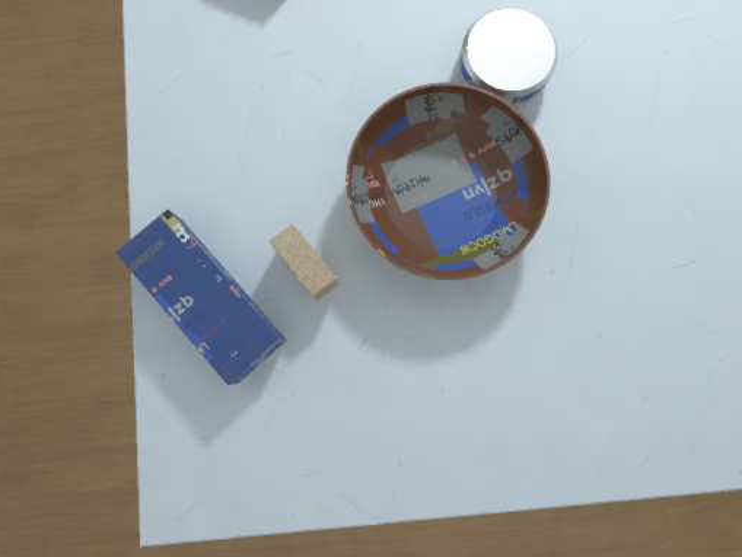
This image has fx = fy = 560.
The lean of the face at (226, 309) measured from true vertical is 90 degrees.
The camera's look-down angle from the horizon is 82 degrees.
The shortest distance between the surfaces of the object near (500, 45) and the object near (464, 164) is 14 millimeters.
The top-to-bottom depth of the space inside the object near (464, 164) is 45 millimeters.
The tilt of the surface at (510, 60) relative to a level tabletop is 0 degrees.
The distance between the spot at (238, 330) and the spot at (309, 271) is 75 millimeters.
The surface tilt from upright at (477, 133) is 47 degrees.
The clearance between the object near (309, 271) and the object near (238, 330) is 42 millimeters.
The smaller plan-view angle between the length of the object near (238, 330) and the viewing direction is 43 degrees.
